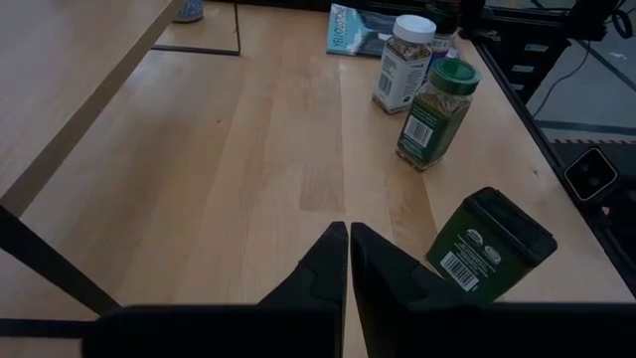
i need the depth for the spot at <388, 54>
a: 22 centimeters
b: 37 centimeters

b

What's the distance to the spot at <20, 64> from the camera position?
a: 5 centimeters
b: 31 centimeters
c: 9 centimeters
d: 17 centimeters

d

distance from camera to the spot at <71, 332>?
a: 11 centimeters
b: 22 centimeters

b

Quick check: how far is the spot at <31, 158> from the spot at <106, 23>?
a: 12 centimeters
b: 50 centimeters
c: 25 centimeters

a

